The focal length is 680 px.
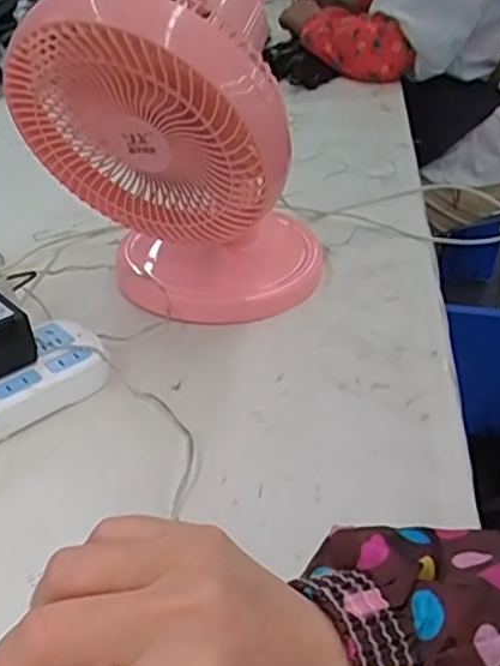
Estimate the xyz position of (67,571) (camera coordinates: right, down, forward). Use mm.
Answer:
(-55, 72, 205)

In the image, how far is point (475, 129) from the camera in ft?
4.45

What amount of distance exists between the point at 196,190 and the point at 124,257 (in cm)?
15.1

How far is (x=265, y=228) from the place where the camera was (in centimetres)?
68.6

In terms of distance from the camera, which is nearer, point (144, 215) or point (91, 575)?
point (91, 575)

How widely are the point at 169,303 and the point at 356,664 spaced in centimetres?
39.1

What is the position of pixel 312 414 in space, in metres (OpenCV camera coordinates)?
(0.045, 0.059, 0.494)

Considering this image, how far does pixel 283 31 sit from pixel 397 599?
56.25 inches

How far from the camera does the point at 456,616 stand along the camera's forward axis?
0.25 meters

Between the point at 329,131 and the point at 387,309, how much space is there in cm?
45.8

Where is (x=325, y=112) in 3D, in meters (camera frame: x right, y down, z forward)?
(0.108, -0.315, 0.972)

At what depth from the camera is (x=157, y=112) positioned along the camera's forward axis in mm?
468

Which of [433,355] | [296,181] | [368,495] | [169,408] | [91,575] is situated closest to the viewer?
[91,575]

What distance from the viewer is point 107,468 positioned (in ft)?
1.52

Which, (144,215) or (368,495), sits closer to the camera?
(368,495)

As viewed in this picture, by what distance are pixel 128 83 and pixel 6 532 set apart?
298 millimetres

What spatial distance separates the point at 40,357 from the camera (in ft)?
1.64

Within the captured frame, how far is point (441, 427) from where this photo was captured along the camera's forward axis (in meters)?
0.48

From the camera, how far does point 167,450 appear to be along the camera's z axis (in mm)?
468

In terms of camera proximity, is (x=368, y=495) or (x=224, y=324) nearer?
(x=368, y=495)

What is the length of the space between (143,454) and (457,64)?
110.4 centimetres

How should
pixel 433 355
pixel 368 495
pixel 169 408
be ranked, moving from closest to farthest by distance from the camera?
pixel 368 495 → pixel 169 408 → pixel 433 355

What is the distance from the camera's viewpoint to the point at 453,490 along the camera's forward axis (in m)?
0.45
